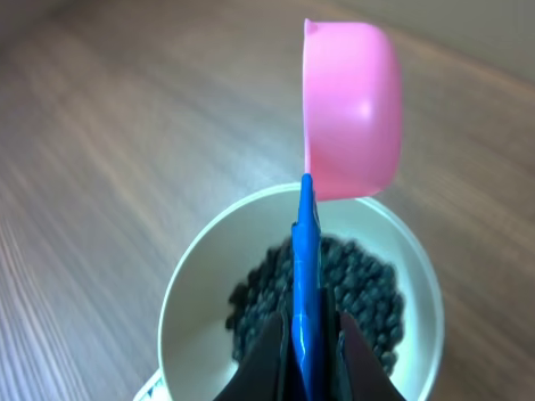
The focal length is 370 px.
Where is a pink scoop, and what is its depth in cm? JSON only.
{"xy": [352, 72], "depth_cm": 12.9}
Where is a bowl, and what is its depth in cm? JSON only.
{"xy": [250, 228], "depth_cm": 27.5}
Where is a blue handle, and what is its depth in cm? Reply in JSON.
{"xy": [306, 229], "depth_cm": 9.5}
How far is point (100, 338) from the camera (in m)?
0.342
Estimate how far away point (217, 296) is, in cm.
27.2
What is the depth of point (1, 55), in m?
0.641
